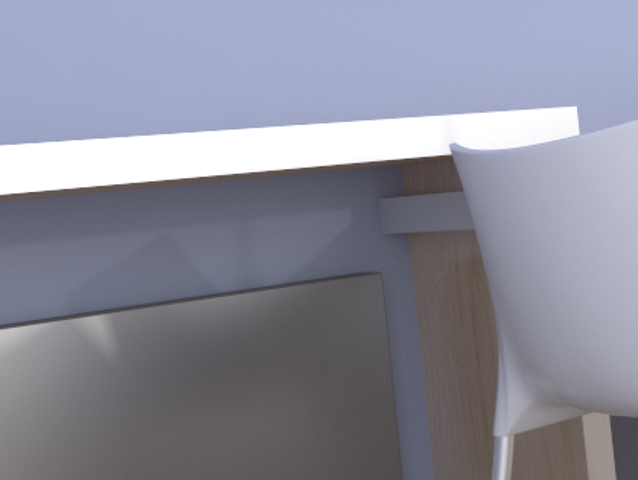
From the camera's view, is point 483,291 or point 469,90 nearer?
point 483,291

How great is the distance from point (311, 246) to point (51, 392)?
559 millimetres

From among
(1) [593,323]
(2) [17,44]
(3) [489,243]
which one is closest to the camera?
(1) [593,323]

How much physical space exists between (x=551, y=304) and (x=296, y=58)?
0.92 meters

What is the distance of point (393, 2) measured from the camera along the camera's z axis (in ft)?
8.51

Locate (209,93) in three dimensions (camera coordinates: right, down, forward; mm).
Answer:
(-192, -258, 2399)

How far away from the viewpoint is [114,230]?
2309 millimetres

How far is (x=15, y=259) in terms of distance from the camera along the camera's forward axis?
223cm

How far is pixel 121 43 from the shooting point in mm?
2319

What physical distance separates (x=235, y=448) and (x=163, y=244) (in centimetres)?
37

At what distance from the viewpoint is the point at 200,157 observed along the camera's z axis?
1.88m

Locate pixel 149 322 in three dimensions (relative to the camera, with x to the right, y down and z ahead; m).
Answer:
(-0.27, 0.13, 2.25)

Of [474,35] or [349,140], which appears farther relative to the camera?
[474,35]

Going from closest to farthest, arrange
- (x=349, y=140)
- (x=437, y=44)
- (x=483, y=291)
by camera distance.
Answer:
(x=349, y=140), (x=483, y=291), (x=437, y=44)

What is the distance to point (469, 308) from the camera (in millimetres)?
2449

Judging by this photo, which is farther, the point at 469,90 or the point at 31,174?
the point at 469,90

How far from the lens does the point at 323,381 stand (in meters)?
2.41

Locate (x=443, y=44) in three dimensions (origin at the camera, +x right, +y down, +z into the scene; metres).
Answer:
(0.25, -0.39, 2.65)

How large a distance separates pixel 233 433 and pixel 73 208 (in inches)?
18.1

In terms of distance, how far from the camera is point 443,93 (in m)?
2.65

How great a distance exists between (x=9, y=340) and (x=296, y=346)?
50 cm

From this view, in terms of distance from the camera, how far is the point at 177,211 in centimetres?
236

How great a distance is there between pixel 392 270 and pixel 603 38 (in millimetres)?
738
